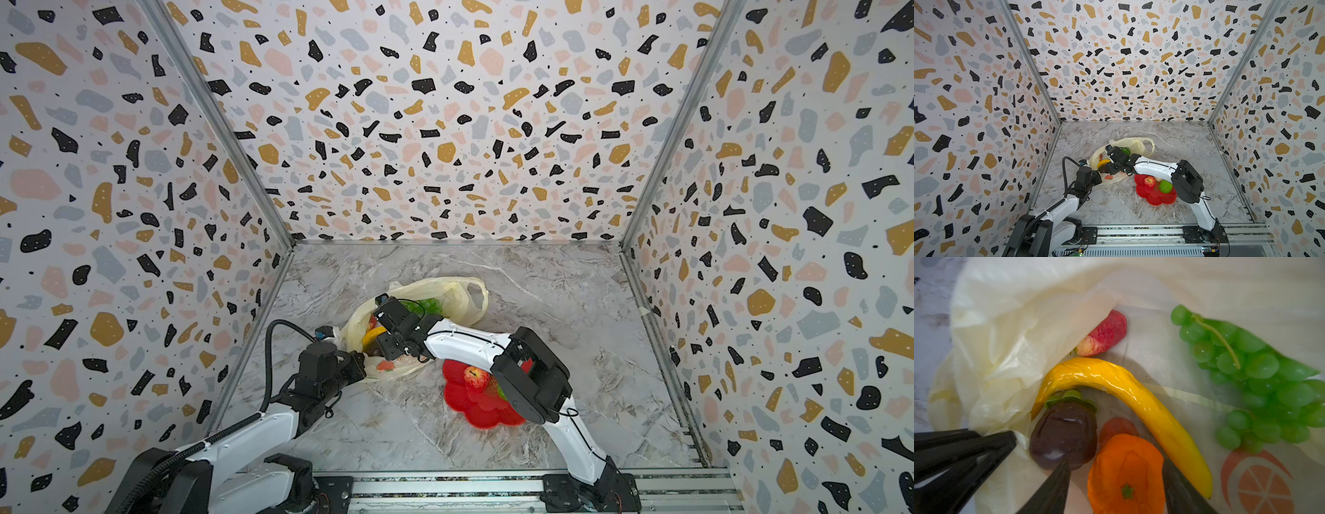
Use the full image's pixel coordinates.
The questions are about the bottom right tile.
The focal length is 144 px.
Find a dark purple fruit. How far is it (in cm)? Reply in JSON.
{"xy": [1062, 435], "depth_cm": 10.7}
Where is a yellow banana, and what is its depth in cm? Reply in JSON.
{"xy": [1125, 390], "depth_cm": 13.1}
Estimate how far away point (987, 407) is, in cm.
9.5
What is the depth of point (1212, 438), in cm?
14.6
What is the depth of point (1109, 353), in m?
0.17
